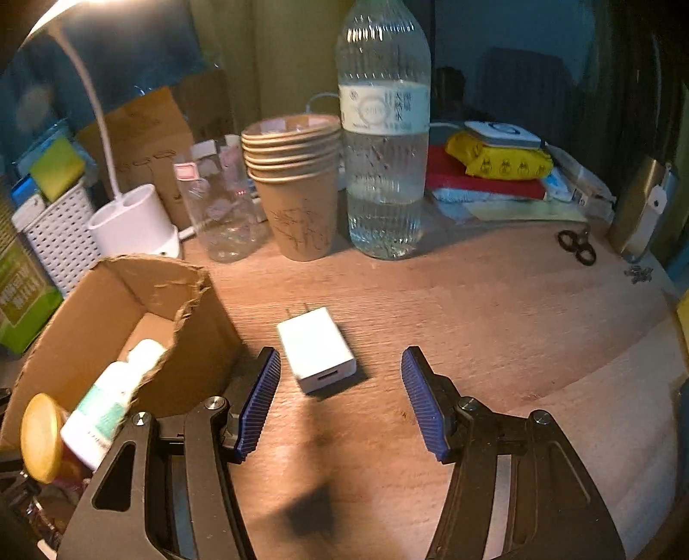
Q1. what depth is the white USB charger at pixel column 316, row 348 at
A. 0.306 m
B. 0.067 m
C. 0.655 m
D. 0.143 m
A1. D.

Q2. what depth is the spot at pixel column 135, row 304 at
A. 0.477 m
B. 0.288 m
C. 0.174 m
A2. C.

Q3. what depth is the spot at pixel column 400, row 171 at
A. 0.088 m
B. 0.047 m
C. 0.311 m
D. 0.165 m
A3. D.

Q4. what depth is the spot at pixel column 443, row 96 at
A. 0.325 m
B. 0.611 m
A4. A.

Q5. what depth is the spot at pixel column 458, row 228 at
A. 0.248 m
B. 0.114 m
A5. A.

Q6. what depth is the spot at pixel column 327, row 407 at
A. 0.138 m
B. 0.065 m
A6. A.

